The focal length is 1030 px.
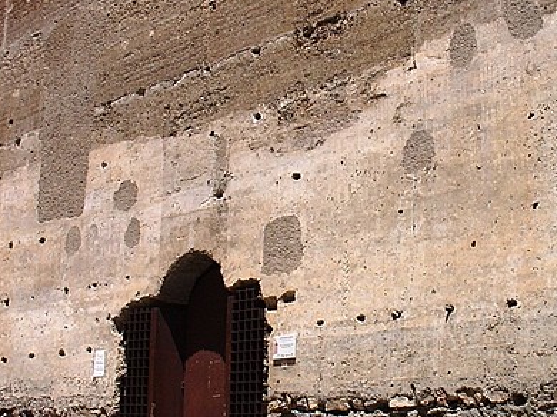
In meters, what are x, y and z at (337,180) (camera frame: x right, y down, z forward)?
(0.46, -0.21, 7.92)

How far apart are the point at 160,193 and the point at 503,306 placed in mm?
3812

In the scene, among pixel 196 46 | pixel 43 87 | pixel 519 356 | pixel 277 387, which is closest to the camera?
pixel 519 356

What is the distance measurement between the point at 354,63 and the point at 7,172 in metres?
4.97

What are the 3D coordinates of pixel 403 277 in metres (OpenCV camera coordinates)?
(0.89, 0.49, 7.31)

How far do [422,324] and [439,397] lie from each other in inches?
20.4

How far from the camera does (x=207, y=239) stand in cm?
886

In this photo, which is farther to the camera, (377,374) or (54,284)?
(54,284)

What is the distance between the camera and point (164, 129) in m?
9.56

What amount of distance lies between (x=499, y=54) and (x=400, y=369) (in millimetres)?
2280

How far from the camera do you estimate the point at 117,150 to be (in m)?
9.99

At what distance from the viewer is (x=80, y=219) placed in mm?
10201

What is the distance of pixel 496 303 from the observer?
22.0ft

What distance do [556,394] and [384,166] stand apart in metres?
2.19

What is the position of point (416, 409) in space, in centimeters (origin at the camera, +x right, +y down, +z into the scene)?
(94, 137, 703)

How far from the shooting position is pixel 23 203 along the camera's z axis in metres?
11.0

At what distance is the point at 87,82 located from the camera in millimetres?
10635

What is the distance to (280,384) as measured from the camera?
8015 mm

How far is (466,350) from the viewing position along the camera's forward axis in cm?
683

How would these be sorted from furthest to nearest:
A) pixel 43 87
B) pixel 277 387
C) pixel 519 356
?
pixel 43 87 > pixel 277 387 > pixel 519 356

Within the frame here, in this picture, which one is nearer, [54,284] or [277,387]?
[277,387]

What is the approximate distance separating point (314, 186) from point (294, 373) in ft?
4.78

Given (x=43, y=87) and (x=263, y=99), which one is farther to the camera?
(x=43, y=87)
